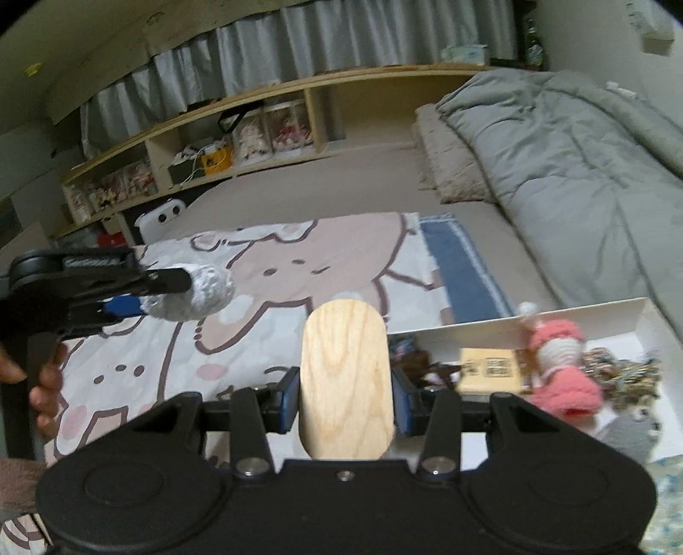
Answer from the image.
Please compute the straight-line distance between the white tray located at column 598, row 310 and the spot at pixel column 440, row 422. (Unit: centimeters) 30.0 cm.
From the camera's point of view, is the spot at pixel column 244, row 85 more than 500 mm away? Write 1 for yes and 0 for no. 1
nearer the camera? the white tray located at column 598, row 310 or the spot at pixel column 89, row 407 The white tray located at column 598, row 310.
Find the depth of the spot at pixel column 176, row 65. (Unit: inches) 41.1 in.
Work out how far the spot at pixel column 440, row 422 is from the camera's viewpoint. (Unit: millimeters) 73 mm.
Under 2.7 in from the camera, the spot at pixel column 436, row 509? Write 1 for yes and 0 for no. 1
